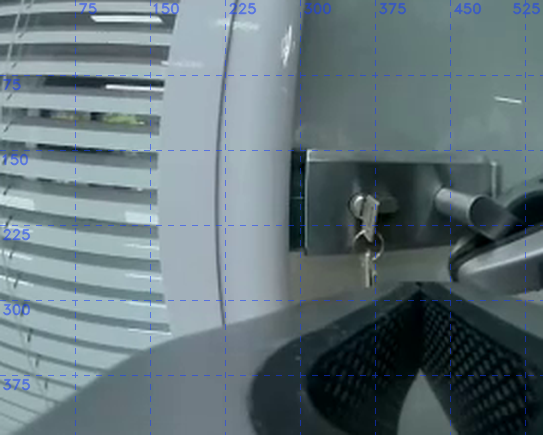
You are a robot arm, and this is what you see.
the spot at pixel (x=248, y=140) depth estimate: 16.5 cm
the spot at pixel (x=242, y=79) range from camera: 15.8 cm
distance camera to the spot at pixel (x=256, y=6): 14.9 cm
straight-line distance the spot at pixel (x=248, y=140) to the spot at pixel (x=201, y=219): 4.9 cm
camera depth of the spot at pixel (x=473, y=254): 15.0 cm
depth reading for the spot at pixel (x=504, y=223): 14.5 cm
